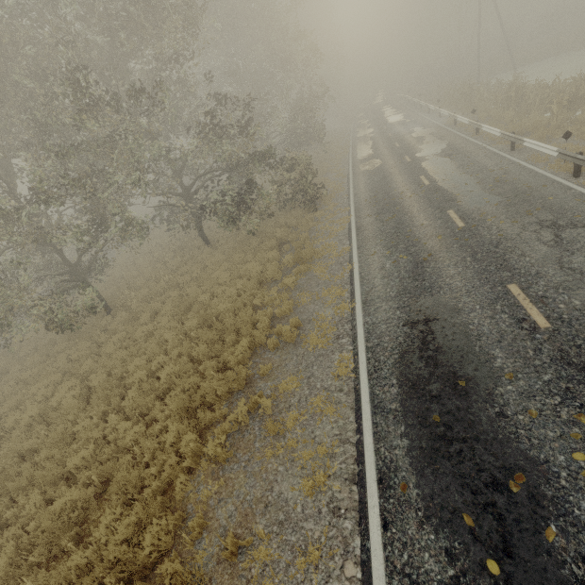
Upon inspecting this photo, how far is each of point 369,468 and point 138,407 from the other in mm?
6865

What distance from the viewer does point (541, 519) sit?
3830 millimetres

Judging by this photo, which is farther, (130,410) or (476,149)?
(476,149)

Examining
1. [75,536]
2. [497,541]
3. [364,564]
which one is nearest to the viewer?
[497,541]

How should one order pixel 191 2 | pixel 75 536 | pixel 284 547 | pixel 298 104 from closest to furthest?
pixel 284 547 < pixel 75 536 < pixel 191 2 < pixel 298 104

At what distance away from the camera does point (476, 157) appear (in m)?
15.1

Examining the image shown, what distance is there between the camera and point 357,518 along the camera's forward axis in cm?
471

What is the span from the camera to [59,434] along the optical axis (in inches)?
333

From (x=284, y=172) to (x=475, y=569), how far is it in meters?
16.8

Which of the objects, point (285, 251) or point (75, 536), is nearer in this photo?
point (75, 536)

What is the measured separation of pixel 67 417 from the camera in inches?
365

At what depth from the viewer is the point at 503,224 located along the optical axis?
369 inches

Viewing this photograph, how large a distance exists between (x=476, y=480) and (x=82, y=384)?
12.2 m

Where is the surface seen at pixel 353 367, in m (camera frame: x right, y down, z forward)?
(1.43, 1.76, 7.15)

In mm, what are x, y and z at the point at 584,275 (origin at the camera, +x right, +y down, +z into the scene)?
(6419, -391, 6681)

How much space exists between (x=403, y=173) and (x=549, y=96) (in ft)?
31.1

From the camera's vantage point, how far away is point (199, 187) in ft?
56.6

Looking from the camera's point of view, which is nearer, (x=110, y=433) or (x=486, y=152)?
(x=110, y=433)

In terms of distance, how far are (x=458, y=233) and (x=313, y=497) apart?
871cm

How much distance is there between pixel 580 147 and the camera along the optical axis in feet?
40.3

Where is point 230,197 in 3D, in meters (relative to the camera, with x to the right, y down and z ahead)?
(-3.03, -4.65, 14.71)

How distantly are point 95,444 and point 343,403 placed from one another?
659 cm
